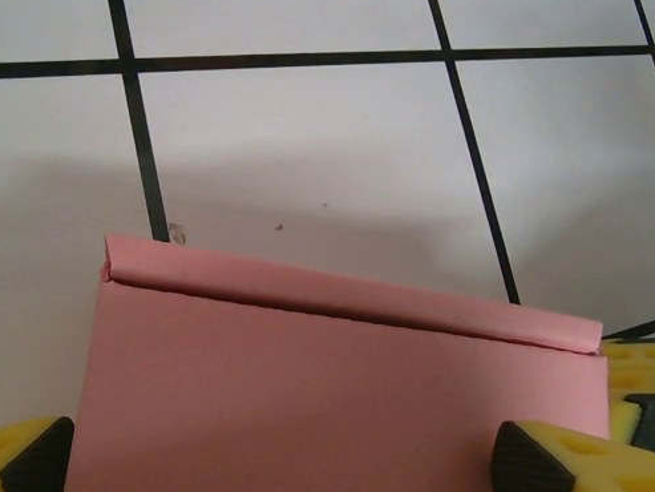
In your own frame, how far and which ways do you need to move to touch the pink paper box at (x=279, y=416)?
Left: 0.2 cm, up: 1.3 cm, back: 0.7 cm.
